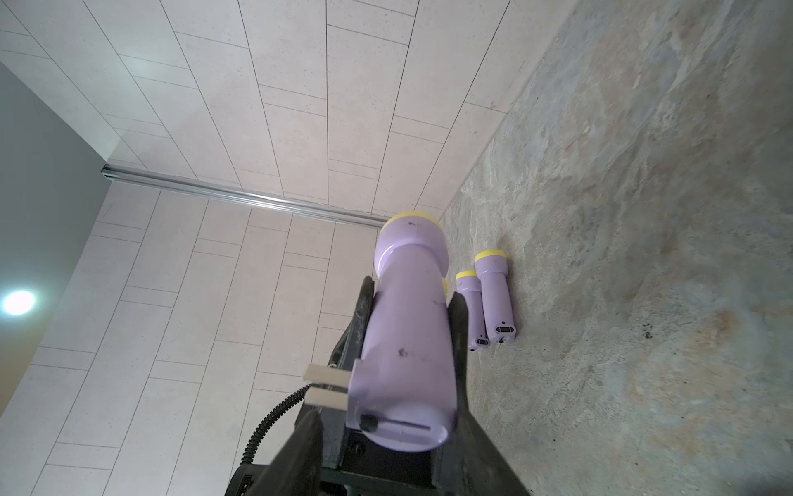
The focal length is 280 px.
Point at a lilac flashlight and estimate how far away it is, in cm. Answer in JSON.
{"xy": [491, 261], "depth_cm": 41.7}
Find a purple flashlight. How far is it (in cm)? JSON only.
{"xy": [469, 286], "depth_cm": 47.1}
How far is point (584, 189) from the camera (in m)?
0.300
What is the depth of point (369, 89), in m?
0.506
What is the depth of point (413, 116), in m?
0.543
